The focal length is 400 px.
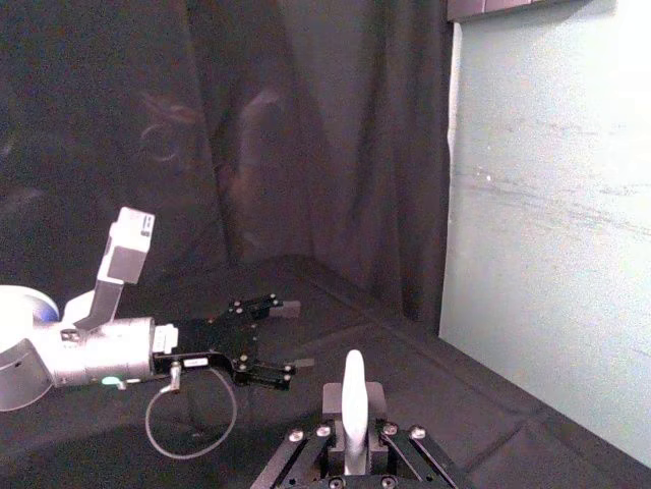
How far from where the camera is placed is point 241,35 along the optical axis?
0.726 metres

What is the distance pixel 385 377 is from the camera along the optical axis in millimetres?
520

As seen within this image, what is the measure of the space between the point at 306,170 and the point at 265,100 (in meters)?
0.166

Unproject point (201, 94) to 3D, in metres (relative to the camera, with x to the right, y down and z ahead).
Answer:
(-0.227, -0.279, 0.737)

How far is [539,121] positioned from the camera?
0.704 meters

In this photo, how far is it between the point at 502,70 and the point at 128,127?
27.19 inches

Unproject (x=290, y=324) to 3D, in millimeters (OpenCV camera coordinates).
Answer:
(-56, 128, 648)

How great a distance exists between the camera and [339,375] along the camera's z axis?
0.525m

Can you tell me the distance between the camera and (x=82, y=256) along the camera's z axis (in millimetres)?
754

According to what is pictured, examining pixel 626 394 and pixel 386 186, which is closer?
pixel 626 394

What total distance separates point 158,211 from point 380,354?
19.96 inches

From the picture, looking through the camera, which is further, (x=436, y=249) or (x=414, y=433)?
(x=436, y=249)

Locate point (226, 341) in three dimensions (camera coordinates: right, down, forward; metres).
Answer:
(-0.098, 0.096, 0.397)

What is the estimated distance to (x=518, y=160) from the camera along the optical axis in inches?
29.70

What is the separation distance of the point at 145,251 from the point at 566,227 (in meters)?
0.696

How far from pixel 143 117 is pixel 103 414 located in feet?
1.622

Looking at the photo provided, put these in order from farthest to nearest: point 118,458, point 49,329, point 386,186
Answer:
point 386,186 > point 118,458 > point 49,329

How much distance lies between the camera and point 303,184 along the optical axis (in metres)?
0.875

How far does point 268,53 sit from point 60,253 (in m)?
0.537

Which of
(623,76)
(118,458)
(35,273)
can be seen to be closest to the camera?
(118,458)

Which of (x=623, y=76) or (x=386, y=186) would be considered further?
(x=386, y=186)

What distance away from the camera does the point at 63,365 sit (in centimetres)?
34.5

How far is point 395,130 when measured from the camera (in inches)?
33.48
